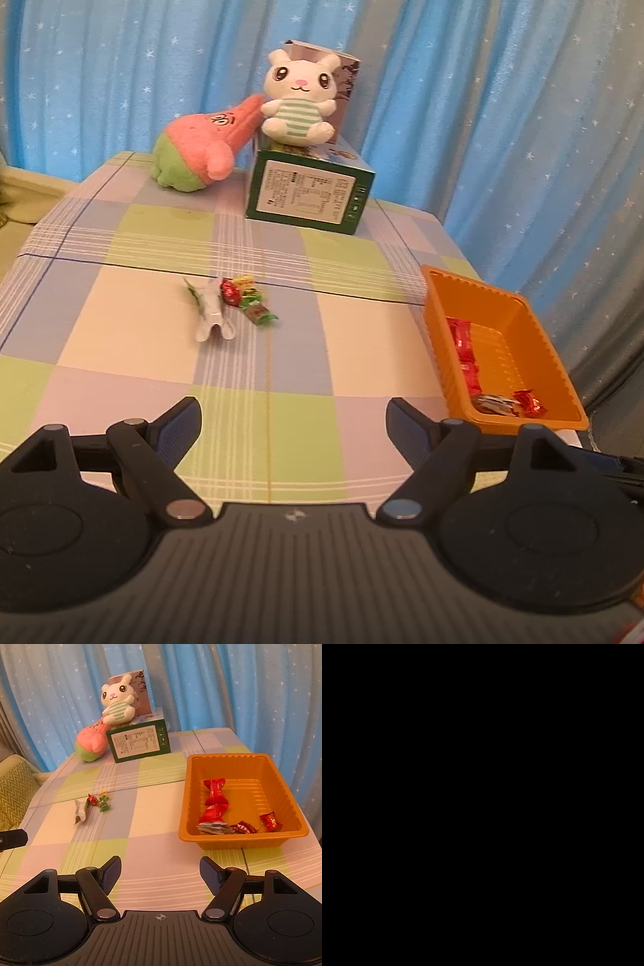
Could you check which is nearer to the camera, the surface at column 166, row 385 or the checked-cloth bench at column 156, row 322? Answer in a sentence.
Answer: Depth-wise, of the surface at column 166, row 385 and the checked-cloth bench at column 156, row 322, the nearer is the surface at column 166, row 385.
How far away from the viewer does the table at column 131, row 322 sit? Answer in a sentence.
Answer: From where the picture was taken, the table at column 131, row 322 is about 14.8 inches away.
Which of the surface at column 287, row 123 or the loose snacks at column 235, row 300 is the shorter distance from the camera? Answer in a sentence.
Answer: Comparing the surface at column 287, row 123 and the loose snacks at column 235, row 300, the smaller distance from the camera belongs to the loose snacks at column 235, row 300.
depth check: the surface at column 252, row 428 vs the surface at column 447, row 394, which is farther
Answer in a sentence.
Answer: Of the surface at column 252, row 428 and the surface at column 447, row 394, the one farther from the camera is the surface at column 447, row 394.
